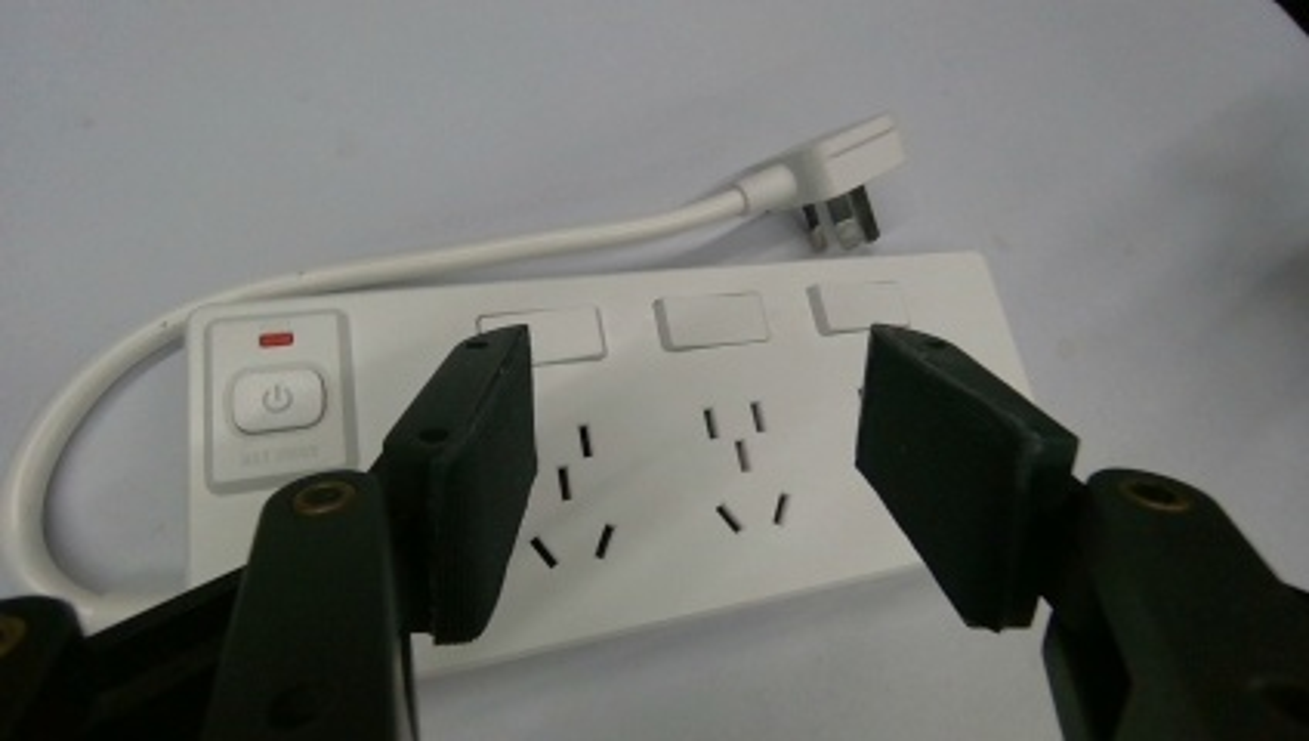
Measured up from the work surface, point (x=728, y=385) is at 1.1 in.
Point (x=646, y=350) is 1.0 in above the work surface.
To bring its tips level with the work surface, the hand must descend 3.0 in.
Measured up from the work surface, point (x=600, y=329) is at 1.1 in.
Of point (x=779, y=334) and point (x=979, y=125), point (x=779, y=334) is higher.
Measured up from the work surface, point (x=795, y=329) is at 1.0 in.
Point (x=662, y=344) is 1.0 in above the work surface.
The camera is 7.0 in above the work surface.
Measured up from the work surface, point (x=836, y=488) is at 1.1 in.
